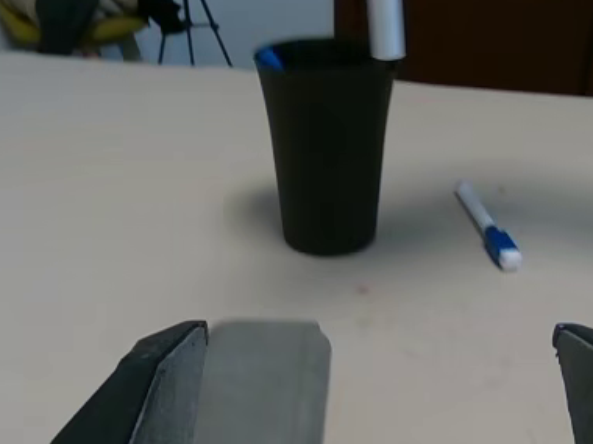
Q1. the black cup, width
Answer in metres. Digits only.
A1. 0.063

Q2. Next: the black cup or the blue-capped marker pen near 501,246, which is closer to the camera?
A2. black cup

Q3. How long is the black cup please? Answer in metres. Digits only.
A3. 0.129

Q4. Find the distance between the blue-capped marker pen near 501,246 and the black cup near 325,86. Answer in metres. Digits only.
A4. 0.139

